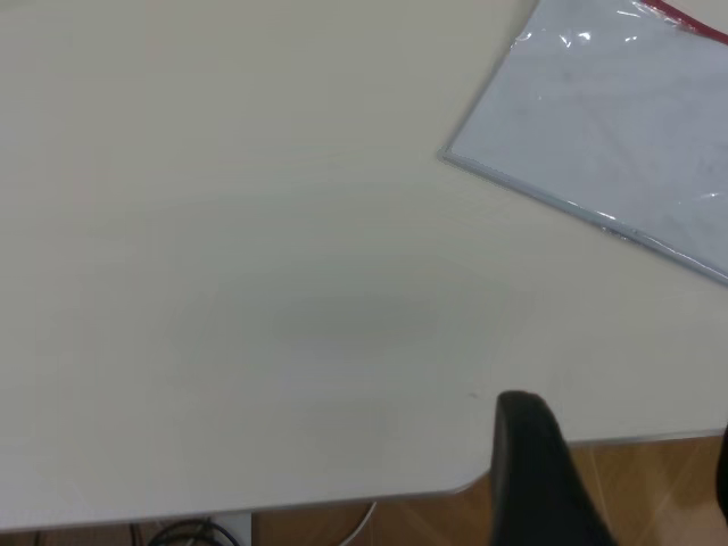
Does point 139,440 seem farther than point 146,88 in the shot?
No

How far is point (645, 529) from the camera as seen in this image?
1233mm

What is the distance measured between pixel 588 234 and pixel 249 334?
10.46 inches

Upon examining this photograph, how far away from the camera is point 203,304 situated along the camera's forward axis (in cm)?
50.6

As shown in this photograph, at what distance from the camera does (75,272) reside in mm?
516

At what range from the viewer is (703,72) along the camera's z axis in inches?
23.56

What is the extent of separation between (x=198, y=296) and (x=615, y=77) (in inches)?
15.35

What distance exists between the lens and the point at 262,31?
617 mm

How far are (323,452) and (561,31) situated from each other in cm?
41.8

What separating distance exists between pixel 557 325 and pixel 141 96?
38.4 centimetres

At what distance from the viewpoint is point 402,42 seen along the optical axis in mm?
613

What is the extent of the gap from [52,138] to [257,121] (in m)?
0.164

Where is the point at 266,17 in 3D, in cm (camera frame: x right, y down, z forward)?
(-9.3, -23.5, 62.4)

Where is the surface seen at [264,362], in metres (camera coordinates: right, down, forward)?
(-0.075, 0.057, 0.489)

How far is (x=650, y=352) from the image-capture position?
495 mm

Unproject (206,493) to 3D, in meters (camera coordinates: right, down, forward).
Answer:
(-0.106, 0.137, 0.452)

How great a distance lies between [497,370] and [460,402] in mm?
36

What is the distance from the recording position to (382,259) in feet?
1.718

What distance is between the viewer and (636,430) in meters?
0.472
